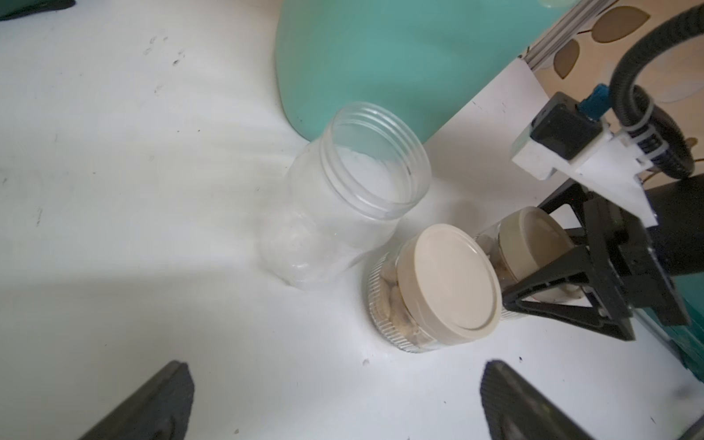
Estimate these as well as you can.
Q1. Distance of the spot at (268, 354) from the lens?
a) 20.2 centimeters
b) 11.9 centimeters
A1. a

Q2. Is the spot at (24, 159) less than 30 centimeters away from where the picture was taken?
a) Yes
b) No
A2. a

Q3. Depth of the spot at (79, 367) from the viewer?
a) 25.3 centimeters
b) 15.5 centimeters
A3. b

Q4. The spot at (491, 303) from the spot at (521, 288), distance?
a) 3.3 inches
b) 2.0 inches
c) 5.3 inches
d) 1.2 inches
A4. b

